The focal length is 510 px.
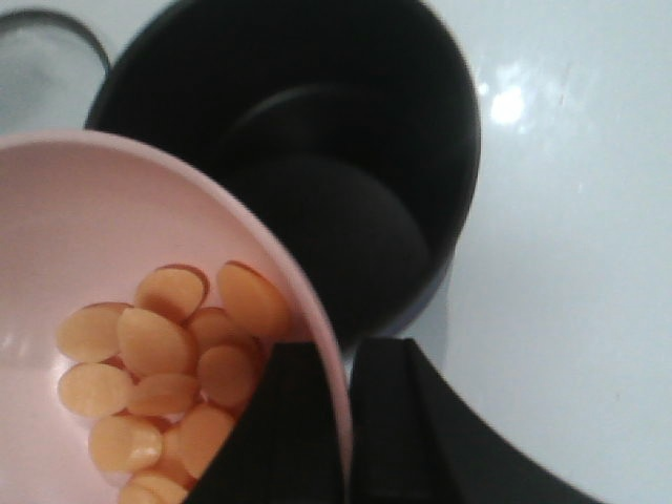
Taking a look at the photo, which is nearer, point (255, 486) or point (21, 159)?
point (255, 486)

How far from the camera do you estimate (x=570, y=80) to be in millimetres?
288

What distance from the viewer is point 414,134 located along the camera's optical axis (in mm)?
274

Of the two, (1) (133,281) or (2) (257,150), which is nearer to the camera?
(1) (133,281)

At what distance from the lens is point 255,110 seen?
1.024ft

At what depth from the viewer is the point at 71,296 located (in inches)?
6.38

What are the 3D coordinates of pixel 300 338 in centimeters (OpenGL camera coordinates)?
(-1.1, -2.7, -14.0)

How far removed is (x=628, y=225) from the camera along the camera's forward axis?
10.25 inches

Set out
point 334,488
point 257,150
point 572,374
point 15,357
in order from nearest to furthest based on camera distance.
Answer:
point 334,488 → point 15,357 → point 572,374 → point 257,150

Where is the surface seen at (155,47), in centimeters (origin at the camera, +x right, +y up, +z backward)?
(-8.8, 9.2, -24.8)

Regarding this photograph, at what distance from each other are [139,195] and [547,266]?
0.203m

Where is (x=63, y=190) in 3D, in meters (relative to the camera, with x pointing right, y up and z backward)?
(-0.075, 0.014, -0.141)

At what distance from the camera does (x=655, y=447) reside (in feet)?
0.754

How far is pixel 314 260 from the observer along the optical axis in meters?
0.285

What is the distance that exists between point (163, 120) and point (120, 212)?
0.140m

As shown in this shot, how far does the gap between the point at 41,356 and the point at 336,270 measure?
0.151 m

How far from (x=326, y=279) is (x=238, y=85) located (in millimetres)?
123

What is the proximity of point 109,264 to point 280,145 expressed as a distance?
0.546ft

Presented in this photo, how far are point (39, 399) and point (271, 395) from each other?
101mm

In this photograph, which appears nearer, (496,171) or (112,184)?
(112,184)

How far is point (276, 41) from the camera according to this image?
0.919ft

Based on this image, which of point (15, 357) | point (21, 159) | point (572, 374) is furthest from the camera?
point (572, 374)

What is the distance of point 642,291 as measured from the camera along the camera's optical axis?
0.251m
